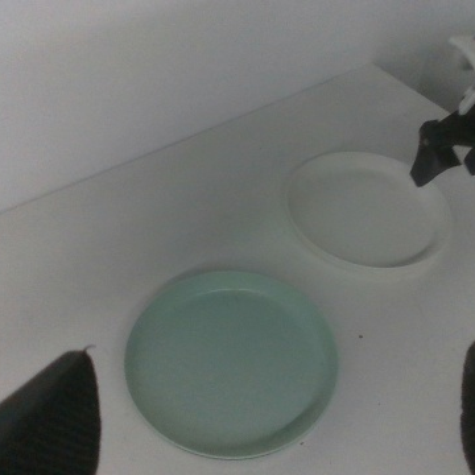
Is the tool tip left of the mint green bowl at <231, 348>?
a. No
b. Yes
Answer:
a
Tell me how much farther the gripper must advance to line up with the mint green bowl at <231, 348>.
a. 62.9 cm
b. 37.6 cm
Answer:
b
